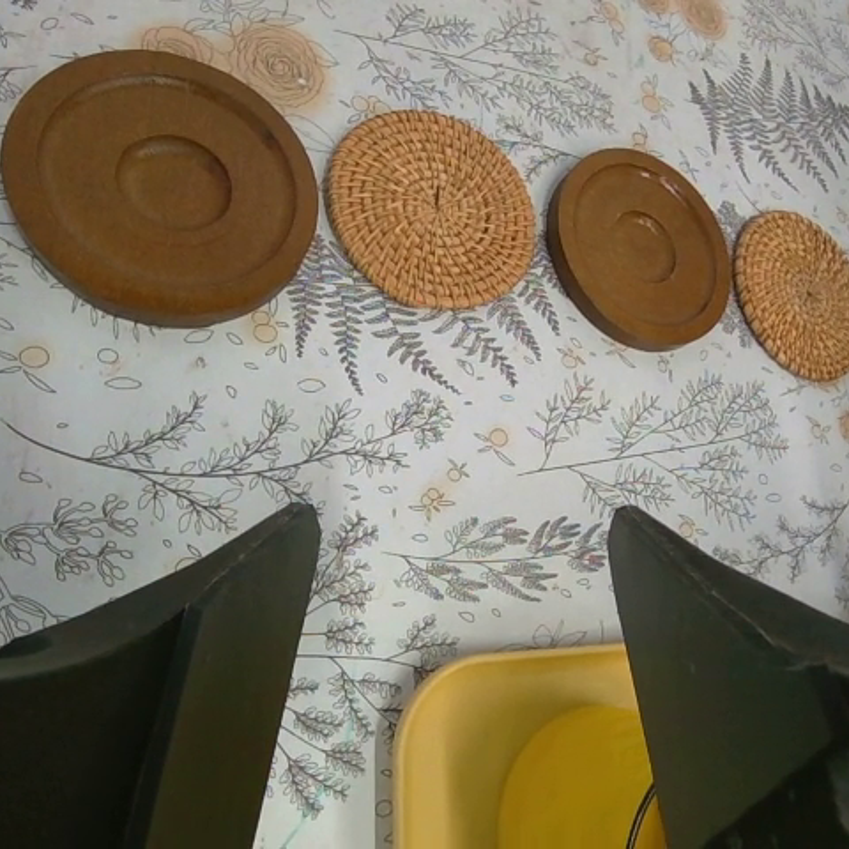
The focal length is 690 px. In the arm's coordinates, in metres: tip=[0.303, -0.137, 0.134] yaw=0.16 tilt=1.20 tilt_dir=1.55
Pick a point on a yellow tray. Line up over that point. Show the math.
Yellow tray: at (480, 708)
Where the gripper would land: (325, 566)
Offset right in the image ≈ 0.062 m
Offset up in the image ≈ -0.053 m
Image right, in the arm's axes = (cos(yaw), sin(yaw)) = (cos(0.16), sin(0.16)) = (0.987, 0.159)
Image up, in the arm's axes = (-sin(yaw), cos(yaw)) = (-0.159, 0.987)
Move = offset right × image right + offset up × image up = 0.062 × (0.987, 0.159) + (-0.053) × (-0.159, 0.987) = (0.070, -0.042) m
Goal = tip + move = (0.303, -0.137) + (0.070, -0.042) = (0.373, -0.179) m
Distance to move = √(0.070² + (-0.042)²) = 0.082 m
Lined up to begin with (within 0.02 m)? 0.082 ≥ 0.02, so no
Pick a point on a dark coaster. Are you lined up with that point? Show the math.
Dark coaster: at (161, 186)
Where the gripper would land: (325, 566)
Offset right in the image ≈ -0.073 m
Offset up in the image ≈ 0.136 m
Image right, in the arm's axes = (cos(yaw), sin(yaw)) = (cos(0.16), sin(0.16)) = (0.987, 0.159)
Image up, in the arm's axes = (-sin(yaw), cos(yaw)) = (-0.159, 0.987)
Move = offset right × image right + offset up × image up = -0.073 × (0.987, 0.159) + 0.136 × (-0.159, 0.987) = (-0.094, 0.123) m
Goal = tip + move = (0.303, -0.137) + (-0.094, 0.123) = (0.209, -0.014) m
Distance to move = √((-0.094)² + 0.123²) = 0.155 m
Lined up (within 0.02 m)? 0.155 ≥ 0.02, so no
